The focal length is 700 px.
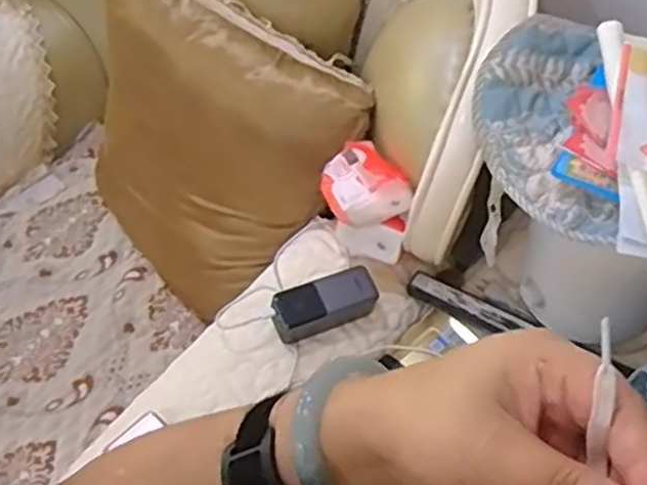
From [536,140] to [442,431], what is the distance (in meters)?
0.49

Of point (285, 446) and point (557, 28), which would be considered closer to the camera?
point (285, 446)

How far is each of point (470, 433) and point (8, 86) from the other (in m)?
1.38

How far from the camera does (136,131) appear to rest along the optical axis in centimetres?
116.4

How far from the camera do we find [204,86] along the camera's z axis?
1.05 meters

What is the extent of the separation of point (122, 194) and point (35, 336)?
0.28 metres

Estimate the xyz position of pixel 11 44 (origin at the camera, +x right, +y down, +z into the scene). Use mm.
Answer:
(-591, -381, 1411)

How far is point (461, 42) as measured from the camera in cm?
79.7

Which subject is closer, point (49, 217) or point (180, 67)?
point (180, 67)

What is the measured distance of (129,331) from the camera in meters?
1.22

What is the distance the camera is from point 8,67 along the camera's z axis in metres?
1.41

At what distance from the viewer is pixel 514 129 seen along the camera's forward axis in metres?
0.70

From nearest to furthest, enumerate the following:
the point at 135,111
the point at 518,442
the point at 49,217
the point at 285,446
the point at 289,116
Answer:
the point at 518,442 → the point at 285,446 → the point at 289,116 → the point at 135,111 → the point at 49,217

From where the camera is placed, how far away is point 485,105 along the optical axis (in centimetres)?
71.1

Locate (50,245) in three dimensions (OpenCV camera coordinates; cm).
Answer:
(-50.0, 0.5, 136.2)

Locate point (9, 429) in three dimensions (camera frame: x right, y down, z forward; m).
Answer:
(-0.493, 0.297, 1.172)

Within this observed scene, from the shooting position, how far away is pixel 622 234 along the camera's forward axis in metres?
0.62

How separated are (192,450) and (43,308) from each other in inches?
38.76

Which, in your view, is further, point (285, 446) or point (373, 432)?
point (285, 446)

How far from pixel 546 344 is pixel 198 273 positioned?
971 mm

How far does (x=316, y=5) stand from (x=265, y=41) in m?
0.12

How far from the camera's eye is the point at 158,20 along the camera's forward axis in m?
1.07

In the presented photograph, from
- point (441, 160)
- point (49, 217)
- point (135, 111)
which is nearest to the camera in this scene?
point (441, 160)
